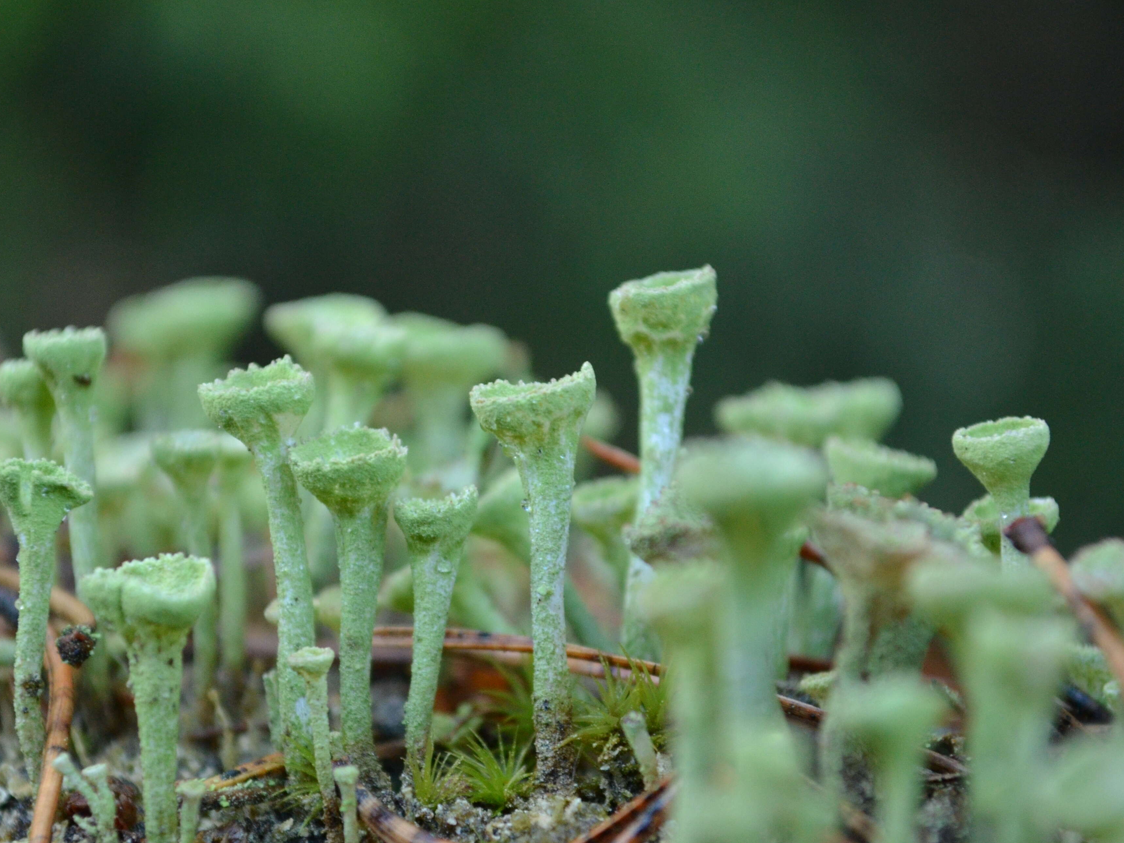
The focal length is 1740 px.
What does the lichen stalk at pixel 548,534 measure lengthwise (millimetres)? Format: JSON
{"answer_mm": 18}
